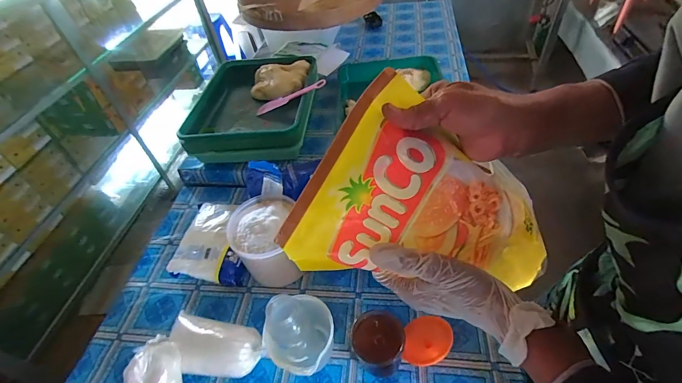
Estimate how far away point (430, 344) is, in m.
0.479
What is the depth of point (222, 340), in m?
0.473
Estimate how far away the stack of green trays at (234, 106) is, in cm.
85.8
